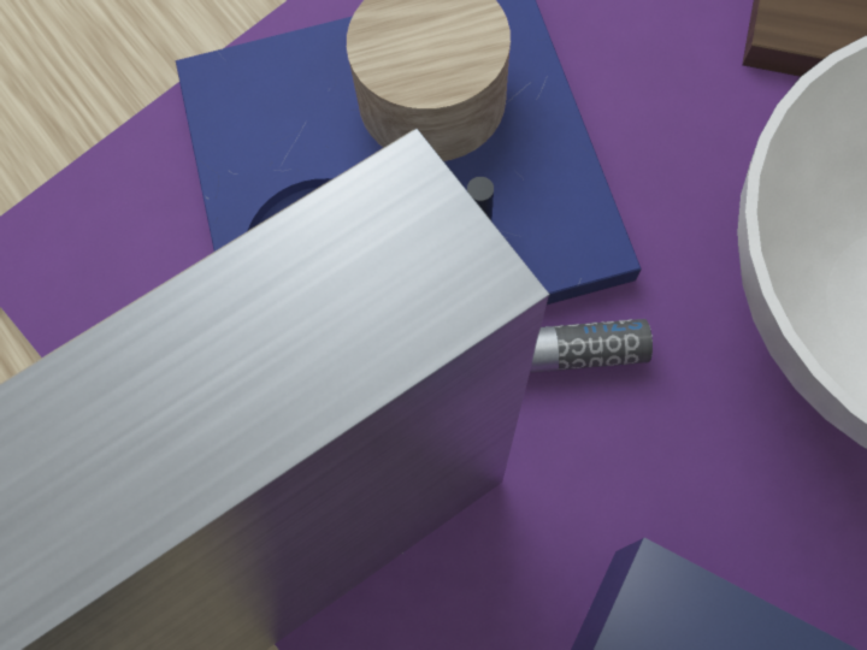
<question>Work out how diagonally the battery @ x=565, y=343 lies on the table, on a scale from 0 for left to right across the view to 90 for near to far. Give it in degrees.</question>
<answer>4</answer>
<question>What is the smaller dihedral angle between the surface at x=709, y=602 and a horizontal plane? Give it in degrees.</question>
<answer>0</answer>
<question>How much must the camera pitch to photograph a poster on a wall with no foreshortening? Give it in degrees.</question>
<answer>70</answer>
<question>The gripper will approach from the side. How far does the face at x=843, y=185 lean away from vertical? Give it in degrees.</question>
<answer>50</answer>
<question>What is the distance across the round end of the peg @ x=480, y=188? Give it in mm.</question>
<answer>8</answer>
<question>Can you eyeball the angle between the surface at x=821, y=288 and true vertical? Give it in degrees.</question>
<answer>79</answer>
